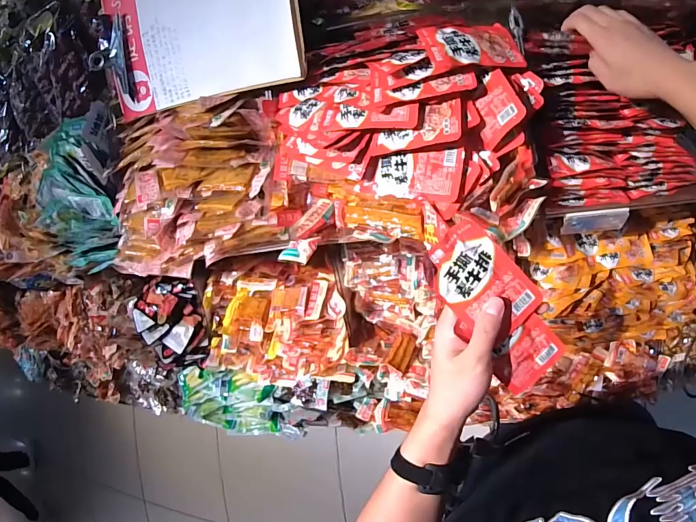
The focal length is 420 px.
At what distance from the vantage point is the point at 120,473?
6.468ft

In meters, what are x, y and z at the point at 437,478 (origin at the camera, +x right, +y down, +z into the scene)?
(0.075, 0.210, 0.360)

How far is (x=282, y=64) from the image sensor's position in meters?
0.44

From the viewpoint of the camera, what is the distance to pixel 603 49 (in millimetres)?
324

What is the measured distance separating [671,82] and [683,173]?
17.3 cm

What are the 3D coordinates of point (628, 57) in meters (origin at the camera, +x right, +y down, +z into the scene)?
(0.262, -0.198, 0.304)

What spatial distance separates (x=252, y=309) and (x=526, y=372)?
50.0 centimetres

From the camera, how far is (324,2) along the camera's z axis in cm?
42.2

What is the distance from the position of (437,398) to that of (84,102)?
0.67 m

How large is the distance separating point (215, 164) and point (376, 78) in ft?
0.72

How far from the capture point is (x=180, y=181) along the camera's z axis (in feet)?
1.67

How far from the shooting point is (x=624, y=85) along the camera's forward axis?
0.32 m

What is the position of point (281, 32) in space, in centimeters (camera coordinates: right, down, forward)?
(-8.6, -24.9, 41.6)

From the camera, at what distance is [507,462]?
1.267 ft

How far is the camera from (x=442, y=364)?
1.158ft

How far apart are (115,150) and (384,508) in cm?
60.5

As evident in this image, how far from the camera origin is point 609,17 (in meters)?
0.33
